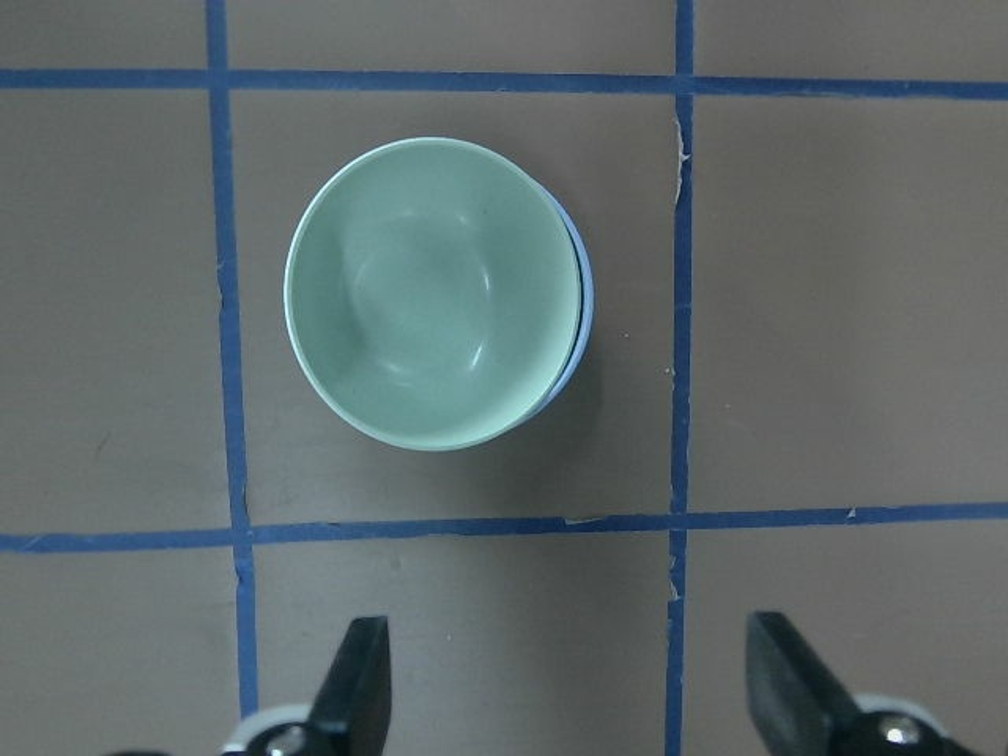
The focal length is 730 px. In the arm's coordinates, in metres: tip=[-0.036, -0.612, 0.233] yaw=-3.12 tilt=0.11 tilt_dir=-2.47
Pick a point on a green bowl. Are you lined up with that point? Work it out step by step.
Green bowl: pixel (432, 284)
Spot straight below the gripper: (495, 465)
Offset right in the picture ≈ -0.032 m
Offset up in the picture ≈ 0.099 m
Picture right, in the arm's axes = (cos(yaw), sin(yaw)) = (cos(-3.12), sin(-3.12)) = (-1.000, -0.022)
Picture up, in the arm's axes = (-sin(yaw), cos(yaw)) = (0.022, -1.000)
Move = offset right × picture right + offset up × picture up = -0.032 × (-1.000, -0.022) + 0.099 × (0.022, -1.000) = (0.034, -0.098) m
Target = tip + move = (-0.036, -0.612) + (0.034, -0.098) = (-0.002, -0.710) m
Length of the move = √(0.034² + (-0.098)²) = 0.104 m
Lined up (within 0.02 m)? 0.104 ≥ 0.02, so no
